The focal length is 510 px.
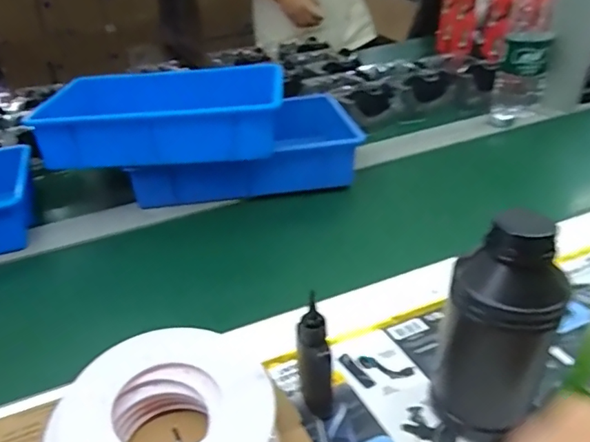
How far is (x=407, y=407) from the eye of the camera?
1.737ft

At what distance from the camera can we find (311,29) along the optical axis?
166.2cm

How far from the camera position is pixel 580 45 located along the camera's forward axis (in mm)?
1112

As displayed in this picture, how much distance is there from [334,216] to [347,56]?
64.1 cm

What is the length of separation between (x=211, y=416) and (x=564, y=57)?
1036 millimetres

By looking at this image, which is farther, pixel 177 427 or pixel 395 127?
pixel 395 127

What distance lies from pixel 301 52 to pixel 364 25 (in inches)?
19.01

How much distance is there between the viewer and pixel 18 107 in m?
1.141

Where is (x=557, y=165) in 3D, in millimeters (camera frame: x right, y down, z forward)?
(592, -127, 1270)

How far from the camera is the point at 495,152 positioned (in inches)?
44.80

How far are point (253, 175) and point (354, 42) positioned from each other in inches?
43.23

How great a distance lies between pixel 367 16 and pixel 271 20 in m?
0.352

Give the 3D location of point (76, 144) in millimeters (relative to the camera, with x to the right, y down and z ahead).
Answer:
(-351, -124, 771)

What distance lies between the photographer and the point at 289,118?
3.504 feet

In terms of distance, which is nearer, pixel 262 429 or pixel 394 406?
pixel 262 429

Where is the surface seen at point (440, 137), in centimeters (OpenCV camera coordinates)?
(29.3, -17.3, 110.5)

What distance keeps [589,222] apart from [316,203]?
408 mm

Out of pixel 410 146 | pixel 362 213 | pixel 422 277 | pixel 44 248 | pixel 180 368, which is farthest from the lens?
pixel 410 146

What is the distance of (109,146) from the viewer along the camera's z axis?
0.769 metres

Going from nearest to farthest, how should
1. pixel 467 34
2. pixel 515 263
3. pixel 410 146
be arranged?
pixel 515 263
pixel 410 146
pixel 467 34

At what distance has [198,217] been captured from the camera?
86.6 cm

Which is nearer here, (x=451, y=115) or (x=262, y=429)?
(x=262, y=429)

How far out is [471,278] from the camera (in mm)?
448
